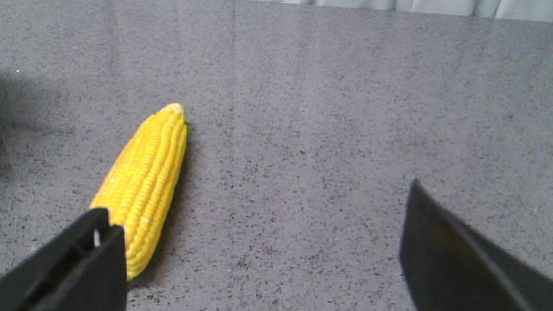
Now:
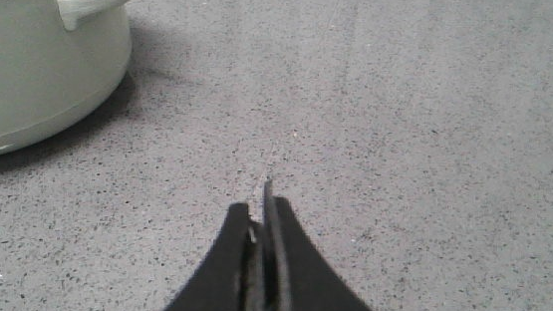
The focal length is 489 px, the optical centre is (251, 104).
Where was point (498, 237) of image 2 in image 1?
[360, 244]
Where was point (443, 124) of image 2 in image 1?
[310, 144]
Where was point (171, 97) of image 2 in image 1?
[39, 149]
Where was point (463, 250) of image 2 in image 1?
[330, 262]
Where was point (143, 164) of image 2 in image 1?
[8, 226]
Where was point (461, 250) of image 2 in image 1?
[329, 262]
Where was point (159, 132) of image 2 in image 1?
[25, 188]
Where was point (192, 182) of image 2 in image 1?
hidden
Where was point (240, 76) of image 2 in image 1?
[114, 119]
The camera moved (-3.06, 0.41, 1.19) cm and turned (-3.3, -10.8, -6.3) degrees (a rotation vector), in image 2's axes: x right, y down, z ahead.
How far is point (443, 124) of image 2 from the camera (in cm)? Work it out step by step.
Match in image 1: (310, 144)
Lens distortion: small
With the camera's turn undone = (310, 144) rotated by (3.3, 10.8, 6.3) degrees = (403, 128)
Shift in x = 403 − 443 = -40 px
Pixels from centre = 403 − 251 = 152 px
Depth = (focal length × move right − pixels from centre × move ahead) ÷ shift = (489 × (-3.06) − 152 × 1.19) ÷ (-40) = (-1496.34 − 180.88) ÷ (-40) = -1677.22 ÷ (-40) = 41.9 cm
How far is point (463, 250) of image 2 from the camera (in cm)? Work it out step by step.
Match in image 1: (330, 262)
Lens distortion: small
With the camera's turn undone = (330, 262) rotated by (3.3, 10.8, 6.3) degrees = (409, 251)
Shift in x = 409 − 463 = -54 px
Pixels from centre = 409 − 251 = 158 px
Depth = (focal length × move right − pixels from centre × move ahead) ÷ shift = (489 × (-3.06) − 158 × 1.19) ÷ (-54) = (-1496.34 − 188.02) ÷ (-54) = -1684.36 ÷ (-54) = 31.2 cm
